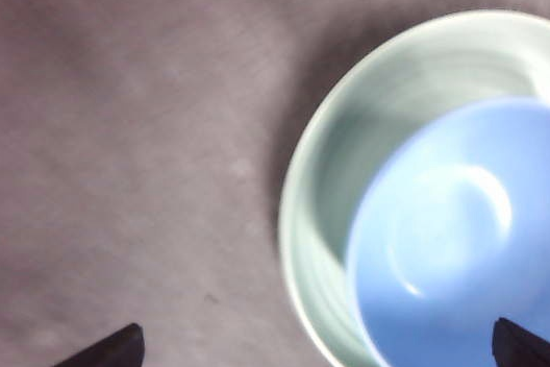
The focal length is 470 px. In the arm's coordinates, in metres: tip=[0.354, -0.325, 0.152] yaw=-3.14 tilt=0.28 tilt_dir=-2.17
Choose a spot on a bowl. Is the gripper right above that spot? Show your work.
Bowl: at (490, 252)
Going straight down, the gripper lands at: (288, 256)
Gap right in the image ~ 0.111 m
Gap up in the image ~ -0.005 m
Image right, in the arm's axes = (cos(yaw), sin(yaw)) = (cos(-3.14), sin(-3.14)) = (-1.000, -0.002)
Image up, in the arm's axes = (-sin(yaw), cos(yaw)) = (0.002, -1.000)
Move = gap right * image right + gap up * image up = 0.111 * (-1.000, -0.002) + (-0.005) * (0.002, -1.000) = (-0.111, 0.005) m
New position = tip + move = (0.354, -0.325) + (-0.111, 0.005) = (0.243, -0.320) m
Length of the move = sqrt((-0.111)**2 + 0.005**2) = 0.111 m
Lined up (within 0.02 m)? 0.111 >= 0.02, so no
